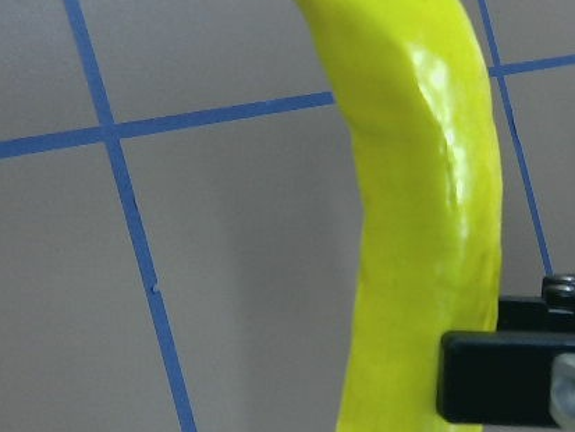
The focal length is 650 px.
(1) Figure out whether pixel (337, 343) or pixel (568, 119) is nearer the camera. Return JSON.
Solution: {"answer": "pixel (337, 343)"}
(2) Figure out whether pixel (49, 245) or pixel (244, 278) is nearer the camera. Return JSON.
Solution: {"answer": "pixel (49, 245)"}
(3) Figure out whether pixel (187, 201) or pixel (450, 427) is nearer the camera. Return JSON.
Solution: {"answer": "pixel (450, 427)"}
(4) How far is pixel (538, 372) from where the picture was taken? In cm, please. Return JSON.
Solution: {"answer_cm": 15.2}
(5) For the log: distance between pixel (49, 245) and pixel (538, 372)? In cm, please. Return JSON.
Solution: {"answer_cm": 30.6}
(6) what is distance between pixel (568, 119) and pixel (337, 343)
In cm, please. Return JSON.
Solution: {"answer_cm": 37.4}
